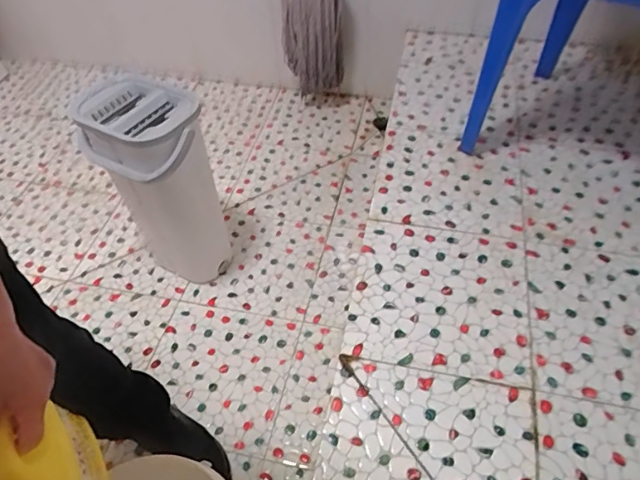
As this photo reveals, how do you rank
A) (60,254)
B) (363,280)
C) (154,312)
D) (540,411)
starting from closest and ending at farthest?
(540,411), (363,280), (154,312), (60,254)

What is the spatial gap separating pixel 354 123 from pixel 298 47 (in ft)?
0.92

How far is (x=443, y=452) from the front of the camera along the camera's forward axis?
65.6 centimetres

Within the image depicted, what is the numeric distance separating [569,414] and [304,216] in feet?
2.55

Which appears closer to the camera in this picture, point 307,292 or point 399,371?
point 399,371

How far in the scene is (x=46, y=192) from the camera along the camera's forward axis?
1344mm

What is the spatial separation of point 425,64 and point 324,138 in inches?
14.33

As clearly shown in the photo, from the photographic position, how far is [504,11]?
0.86 metres

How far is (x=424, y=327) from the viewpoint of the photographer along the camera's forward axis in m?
0.78

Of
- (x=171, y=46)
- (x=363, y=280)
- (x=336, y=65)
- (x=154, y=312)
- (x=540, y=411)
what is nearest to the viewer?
(x=540, y=411)

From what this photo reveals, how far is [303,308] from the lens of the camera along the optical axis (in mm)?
1065

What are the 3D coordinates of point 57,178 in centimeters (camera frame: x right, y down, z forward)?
(-77.2, -17.8, 138.3)

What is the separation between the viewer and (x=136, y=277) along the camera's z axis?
1144 millimetres

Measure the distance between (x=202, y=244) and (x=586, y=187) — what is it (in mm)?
811

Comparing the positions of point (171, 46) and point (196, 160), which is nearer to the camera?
point (196, 160)

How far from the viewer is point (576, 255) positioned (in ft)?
2.85

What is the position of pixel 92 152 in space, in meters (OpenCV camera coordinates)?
(-0.421, -0.161, 0.872)

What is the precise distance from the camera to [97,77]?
1718 millimetres

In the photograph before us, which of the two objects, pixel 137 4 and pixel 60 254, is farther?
pixel 137 4

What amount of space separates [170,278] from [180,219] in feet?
0.78

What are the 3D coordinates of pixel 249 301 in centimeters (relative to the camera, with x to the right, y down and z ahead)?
(-16.4, 14.5, 108.9)

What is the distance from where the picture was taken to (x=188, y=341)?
1.02 m

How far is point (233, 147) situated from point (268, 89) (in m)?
0.28
